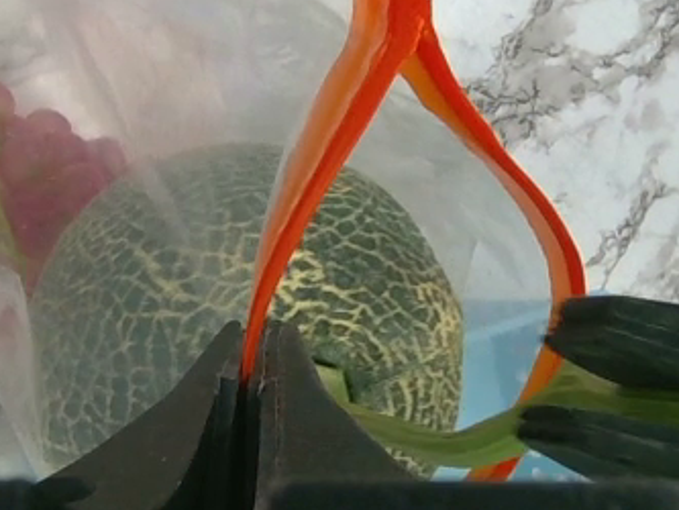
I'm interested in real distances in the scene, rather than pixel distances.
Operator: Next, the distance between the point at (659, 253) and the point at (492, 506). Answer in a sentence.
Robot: The distance from the point at (659, 253) to the point at (492, 506) is 585 mm.
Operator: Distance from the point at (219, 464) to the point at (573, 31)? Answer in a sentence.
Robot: The actual distance between the point at (573, 31) and the point at (219, 464) is close to 498 mm.
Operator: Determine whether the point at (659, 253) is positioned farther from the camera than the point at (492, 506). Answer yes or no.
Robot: yes
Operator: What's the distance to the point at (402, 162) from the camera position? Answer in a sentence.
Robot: Looking through the camera, the point at (402, 162) is about 390 mm away.
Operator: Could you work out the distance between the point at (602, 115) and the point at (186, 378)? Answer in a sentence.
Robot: Going straight from the point at (602, 115) to the point at (186, 378) covers 484 mm.
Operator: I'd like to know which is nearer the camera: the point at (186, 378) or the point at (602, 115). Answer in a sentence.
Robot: The nearer to the camera, of the point at (186, 378) and the point at (602, 115), is the point at (186, 378).
